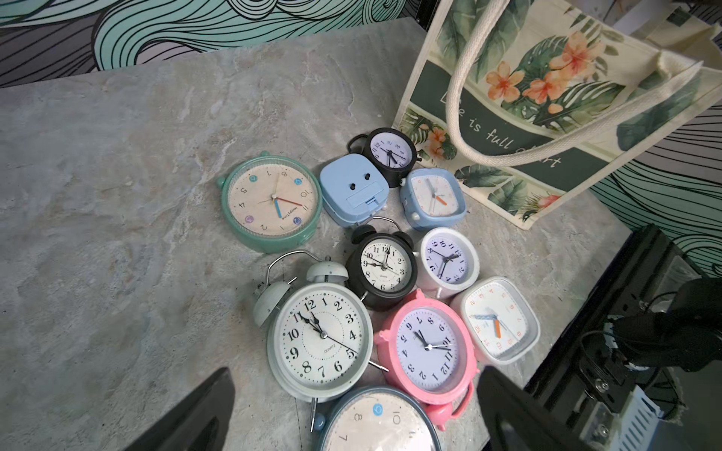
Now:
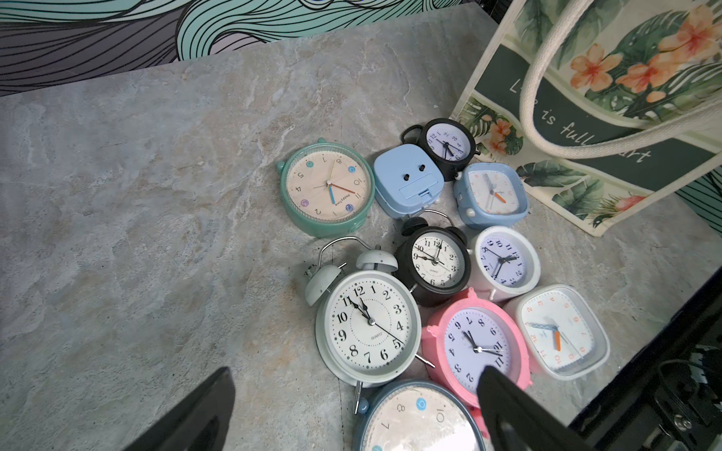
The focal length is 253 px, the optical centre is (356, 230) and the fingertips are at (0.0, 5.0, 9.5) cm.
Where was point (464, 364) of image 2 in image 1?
[417, 363]
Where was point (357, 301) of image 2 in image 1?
[308, 316]
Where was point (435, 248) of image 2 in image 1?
[384, 254]
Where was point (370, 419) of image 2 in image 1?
[327, 434]
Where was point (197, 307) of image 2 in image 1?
[130, 344]
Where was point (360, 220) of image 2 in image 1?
[309, 231]
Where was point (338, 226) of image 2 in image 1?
[286, 240]
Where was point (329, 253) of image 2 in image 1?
[279, 268]
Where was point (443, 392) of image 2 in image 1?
[398, 394]
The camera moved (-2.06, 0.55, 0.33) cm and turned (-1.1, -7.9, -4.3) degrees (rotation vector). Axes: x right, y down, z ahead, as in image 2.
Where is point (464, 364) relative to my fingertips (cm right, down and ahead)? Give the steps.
In image 1: (417, 363)
Lens distortion: small
Without the rotation = (417, 363) rotated by (1.1, 7.9, 4.3) degrees = (444, 368)
Disparity in x = 444 - 464 = -20 px
Pixels from centre = 444 - 356 = 88 px
Depth = (focal length * move right - pixels from centre * move ahead) / disparity = (253 * (-2.06) - 88 * 0.33) / (-20) = (-521.18 - 29.04) / (-20) = -550.22 / (-20) = 27.5 cm
Right of the camera: about 11.8 cm
Down from the camera: about 13.7 cm
From the fingertips = (right, down, depth) - fingertips = (11.8, 13.7, 27.5) - (0.0, 5.0, 9.5) = (11.8, 8.7, 18.0) cm
Is that point where the fingertips would close? no
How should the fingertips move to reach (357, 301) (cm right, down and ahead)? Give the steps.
In image 1: (308, 316)
Lens distortion: small
Without the rotation = (308, 316) rotated by (1.1, 7.9, 4.3) degrees = (338, 307)
Disparity in x = 338 - 357 = -19 px
Pixels from centre = 338 - 356 = -18 px
Depth = (focal length * move right - pixels from centre * move ahead) / disparity = (253 * (-2.06) - (-18) * 0.33) / (-19) = (-521.18 - (-5.94)) / (-19) = -515.24 / (-19) = 27.1 cm
Right of the camera: about 0.1 cm
Down from the camera: about 7.2 cm
From the fingertips = (right, down, depth) - fingertips = (0.1, 7.2, 27.1) - (0.0, 5.0, 9.5) = (0.1, 2.2, 17.6) cm
Is that point where the fingertips would close? no
